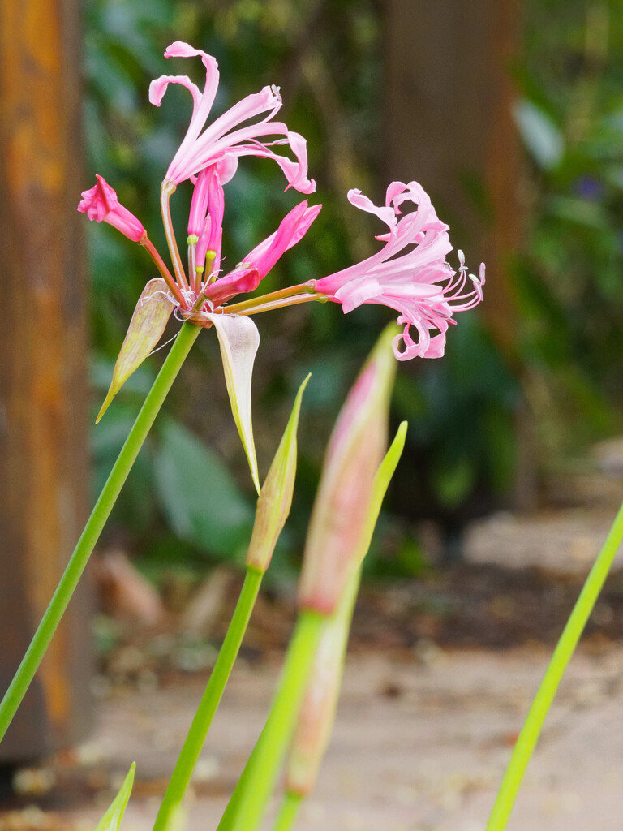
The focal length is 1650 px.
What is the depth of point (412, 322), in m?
0.488
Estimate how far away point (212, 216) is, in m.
0.487
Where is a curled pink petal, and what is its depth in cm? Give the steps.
Position in the image: (172, 79)
Opposite edges: (149, 88), (199, 89)
Size in pixels = √((199 − 149)² + (89 − 88)²) = 50 px
Physical size ≈ 1.5 cm
Depth = focal length × physical size / size in pixels = 1650 × 1.5 / 50 = 49.5 cm
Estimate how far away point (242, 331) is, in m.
0.453
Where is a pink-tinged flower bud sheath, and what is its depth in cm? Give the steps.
Position in the image: (349, 483)
Opposite edges: (316, 610), (391, 325)
Size in pixels = √((391 − 316)² + (610 − 325)²) = 295 px
Physical size ≈ 6.4 cm
Depth = focal length × physical size / size in pixels = 1650 × 6.4 / 295 = 35.8 cm
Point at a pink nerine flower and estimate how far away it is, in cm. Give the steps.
Position in the image: (409, 273)
Opposite edges: (387, 188), (436, 356)
Size in pixels = √((436 − 387)² + (356 − 188)²) = 175 px
Physical size ≈ 5.1 cm
Depth = focal length × physical size / size in pixels = 1650 × 5.1 / 175 = 48.1 cm
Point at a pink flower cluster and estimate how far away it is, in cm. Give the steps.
Position in the image: (350, 286)
Opposite edges: (98, 177), (470, 307)
Size in pixels = √((470 − 98)² + (307 − 177)²) = 394 px
Physical size ≈ 11.6 cm
Depth = focal length × physical size / size in pixels = 1650 × 11.6 / 394 = 48.6 cm
